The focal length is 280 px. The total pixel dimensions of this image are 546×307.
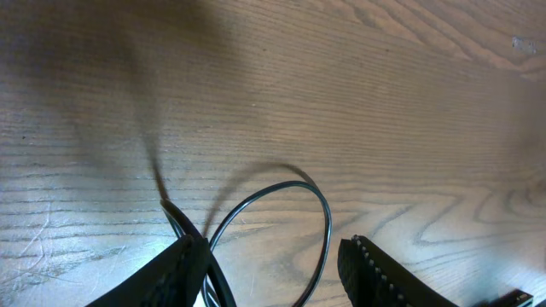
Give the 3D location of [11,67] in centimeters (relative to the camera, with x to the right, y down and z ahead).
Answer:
(-13.5, -4.4, 14.0)

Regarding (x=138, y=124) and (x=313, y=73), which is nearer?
(x=138, y=124)

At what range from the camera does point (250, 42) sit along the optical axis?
0.20 m

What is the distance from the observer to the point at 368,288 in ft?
0.26

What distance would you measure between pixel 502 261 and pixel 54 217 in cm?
62.5

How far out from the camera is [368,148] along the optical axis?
10.82 inches

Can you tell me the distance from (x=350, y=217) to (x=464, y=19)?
27.6cm

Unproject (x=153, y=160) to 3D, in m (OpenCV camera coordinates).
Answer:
(-0.078, 0.004, 0.179)

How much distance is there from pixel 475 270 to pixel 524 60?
1.084ft

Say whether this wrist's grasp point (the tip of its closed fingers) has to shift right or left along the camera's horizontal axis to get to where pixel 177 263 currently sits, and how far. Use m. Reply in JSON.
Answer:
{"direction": "left", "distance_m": 0.026}

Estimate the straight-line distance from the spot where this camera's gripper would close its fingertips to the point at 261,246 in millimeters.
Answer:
140

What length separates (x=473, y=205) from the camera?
1.302 feet

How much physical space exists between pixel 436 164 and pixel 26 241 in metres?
0.39

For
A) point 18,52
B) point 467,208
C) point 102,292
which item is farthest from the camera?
point 467,208

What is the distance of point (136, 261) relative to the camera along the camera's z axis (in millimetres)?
182

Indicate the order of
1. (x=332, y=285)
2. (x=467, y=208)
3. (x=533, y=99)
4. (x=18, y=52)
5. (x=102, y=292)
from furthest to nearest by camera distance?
(x=533, y=99), (x=467, y=208), (x=332, y=285), (x=102, y=292), (x=18, y=52)

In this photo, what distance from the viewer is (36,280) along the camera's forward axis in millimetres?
157

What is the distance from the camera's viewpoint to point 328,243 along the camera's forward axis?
265 mm

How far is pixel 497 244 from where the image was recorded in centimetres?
45.6

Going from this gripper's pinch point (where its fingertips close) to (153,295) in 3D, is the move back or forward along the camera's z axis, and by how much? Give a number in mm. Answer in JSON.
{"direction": "back", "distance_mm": 33}

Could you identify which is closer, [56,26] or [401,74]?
[56,26]

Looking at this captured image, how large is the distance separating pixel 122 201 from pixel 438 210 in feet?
1.17

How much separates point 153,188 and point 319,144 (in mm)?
138

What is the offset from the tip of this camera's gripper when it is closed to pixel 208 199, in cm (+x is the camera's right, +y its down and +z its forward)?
(-4.7, 0.0, 10.6)

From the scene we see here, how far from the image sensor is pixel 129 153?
0.17 metres

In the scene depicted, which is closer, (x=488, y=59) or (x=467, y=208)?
(x=488, y=59)

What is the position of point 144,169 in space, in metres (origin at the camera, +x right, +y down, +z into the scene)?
(-0.084, 0.010, 0.177)
